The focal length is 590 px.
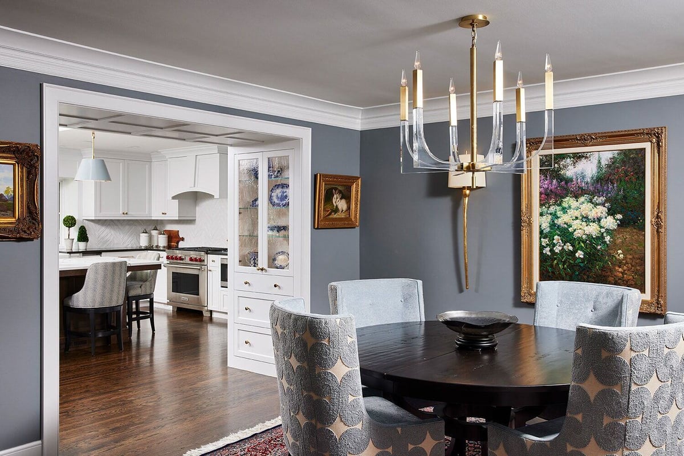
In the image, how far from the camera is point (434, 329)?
10.6 ft

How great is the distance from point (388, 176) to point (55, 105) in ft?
9.34

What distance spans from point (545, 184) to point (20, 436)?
3.79m

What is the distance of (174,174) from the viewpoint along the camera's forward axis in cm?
868

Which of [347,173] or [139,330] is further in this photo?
[139,330]

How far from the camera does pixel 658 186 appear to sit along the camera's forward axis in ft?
12.8

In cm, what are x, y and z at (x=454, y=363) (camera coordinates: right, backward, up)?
(46, -243, -56)

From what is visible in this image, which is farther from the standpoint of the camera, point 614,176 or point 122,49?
point 614,176

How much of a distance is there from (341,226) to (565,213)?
1913 millimetres

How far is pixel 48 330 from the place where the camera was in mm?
3332

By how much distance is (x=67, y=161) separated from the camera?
8562 millimetres

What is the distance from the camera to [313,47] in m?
3.35

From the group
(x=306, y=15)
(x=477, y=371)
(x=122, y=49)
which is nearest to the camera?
(x=477, y=371)

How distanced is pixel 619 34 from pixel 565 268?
1776mm

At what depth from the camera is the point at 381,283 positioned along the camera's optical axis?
144 inches

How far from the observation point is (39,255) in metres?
3.29

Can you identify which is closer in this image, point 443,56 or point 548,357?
point 548,357

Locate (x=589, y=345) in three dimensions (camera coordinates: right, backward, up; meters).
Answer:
(0.78, -1.86, -0.37)

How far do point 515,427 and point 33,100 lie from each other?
3040 millimetres

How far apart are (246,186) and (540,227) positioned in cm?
256

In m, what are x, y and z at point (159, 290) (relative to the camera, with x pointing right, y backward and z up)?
(-2.71, -8.76, -0.93)

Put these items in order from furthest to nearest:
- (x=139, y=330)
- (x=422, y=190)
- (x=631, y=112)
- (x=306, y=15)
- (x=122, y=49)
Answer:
(x=139, y=330)
(x=422, y=190)
(x=631, y=112)
(x=122, y=49)
(x=306, y=15)

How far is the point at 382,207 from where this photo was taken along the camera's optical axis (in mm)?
5367
